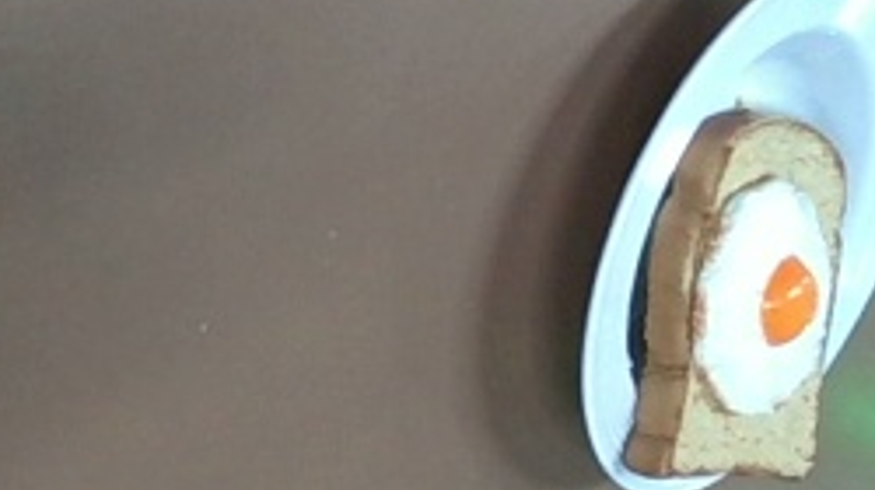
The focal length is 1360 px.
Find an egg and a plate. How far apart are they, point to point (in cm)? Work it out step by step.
Egg: pixel (764, 281), depth ≈ 50.1 cm
Plate: pixel (827, 50), depth ≈ 51.1 cm
Gap in the image plane ≈ 9.2 cm
Depth gap = 51.1 − 50.1 = 1.0 cm
Straight-line distance = √(gap in the image plane² + depth gap²) = √(9.2² + 1.0²) = 9.3 cm
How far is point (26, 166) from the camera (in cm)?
32.6
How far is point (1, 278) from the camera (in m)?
0.333
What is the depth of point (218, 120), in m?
0.360
